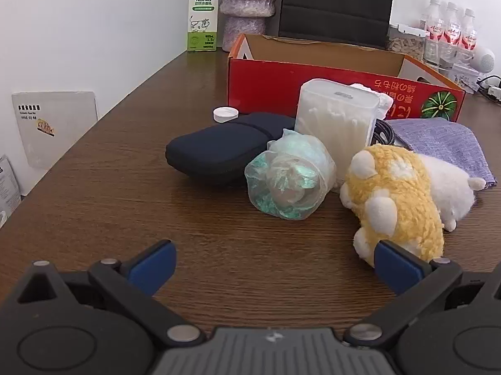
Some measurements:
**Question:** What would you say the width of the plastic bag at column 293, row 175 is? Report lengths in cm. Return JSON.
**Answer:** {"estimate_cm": 6.8}

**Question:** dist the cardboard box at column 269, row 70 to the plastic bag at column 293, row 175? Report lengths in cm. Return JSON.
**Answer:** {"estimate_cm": 19.4}

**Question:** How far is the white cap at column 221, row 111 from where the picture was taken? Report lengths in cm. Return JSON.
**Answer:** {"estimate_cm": 36.8}

